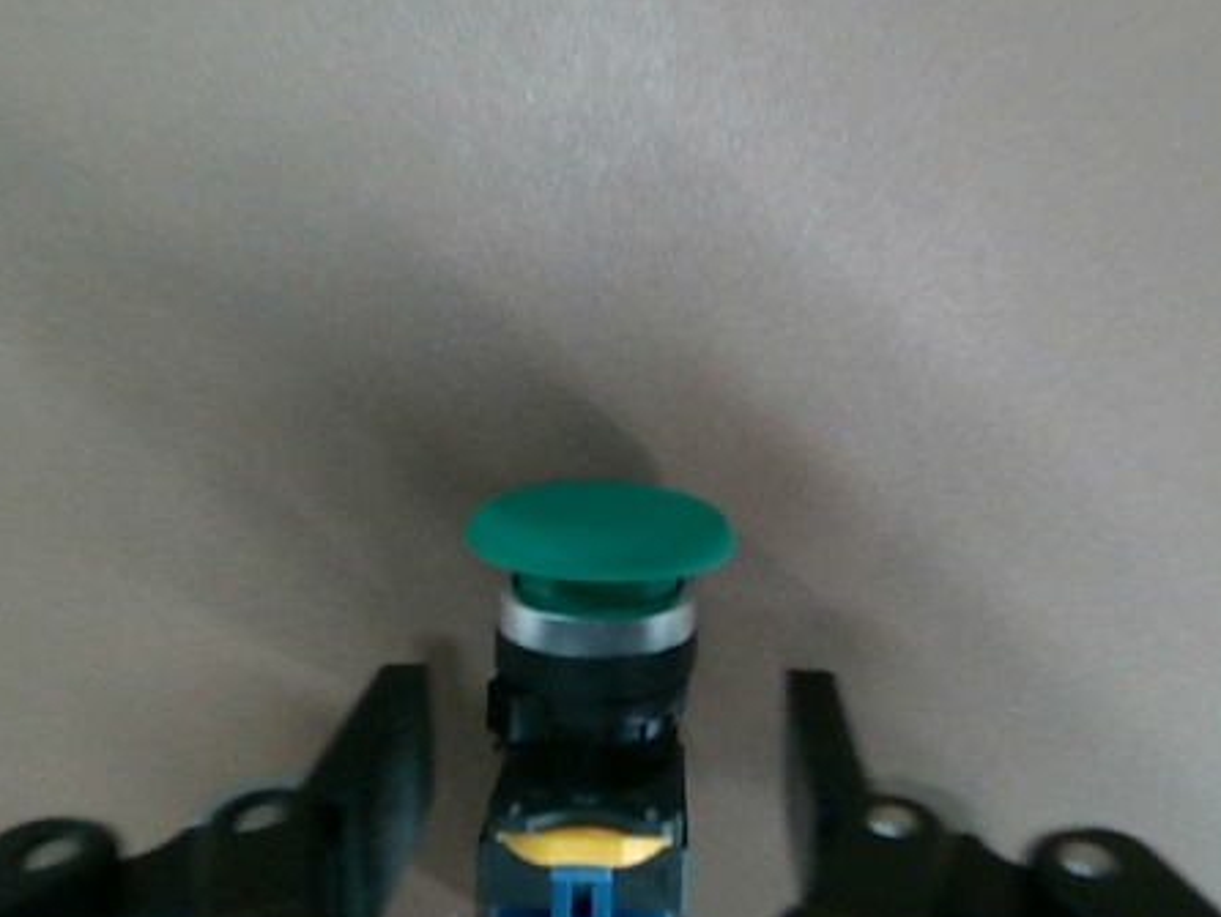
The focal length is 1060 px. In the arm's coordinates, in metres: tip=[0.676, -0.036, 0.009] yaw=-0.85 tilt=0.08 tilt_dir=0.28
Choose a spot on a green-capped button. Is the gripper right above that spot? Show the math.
Green-capped button: pixel (598, 639)
Where the gripper would land: (613, 729)
Gap right in the picture ≈ -0.001 m
Gap up in the picture ≈ 0.018 m
Picture right, in the arm's axes = (cos(yaw), sin(yaw)) = (cos(-0.85), sin(-0.85)) = (0.660, -0.751)
Picture up, in the arm's axes = (-sin(yaw), cos(yaw)) = (0.751, 0.660)
Move = gap right × picture right + gap up × picture up = -0.001 × (0.660, -0.751) + 0.018 × (0.751, 0.660) = (0.013, 0.013) m
Target = tip + move = (0.676, -0.036) + (0.013, 0.013) = (0.689, -0.023) m
Distance to move = √(0.013² + 0.013²) = 0.018 m
Lined up (within 0.02 m)? 0.018 < 0.02, so yes
